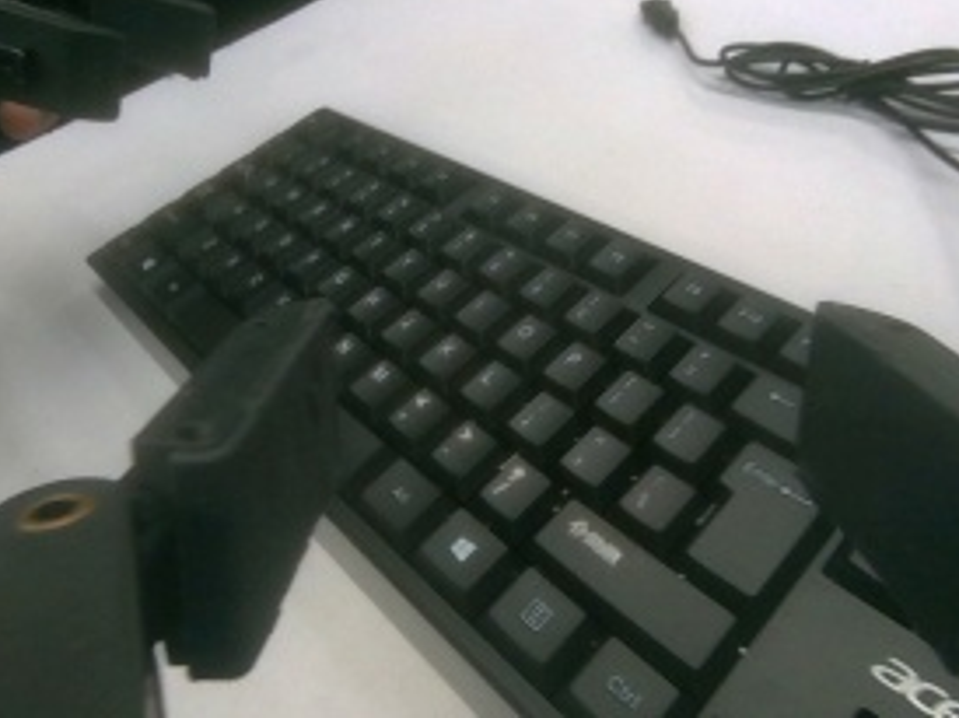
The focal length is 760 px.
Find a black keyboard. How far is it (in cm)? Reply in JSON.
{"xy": [575, 502], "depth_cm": 18.0}
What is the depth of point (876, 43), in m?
0.346
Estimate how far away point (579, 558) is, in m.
0.170
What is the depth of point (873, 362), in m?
0.080
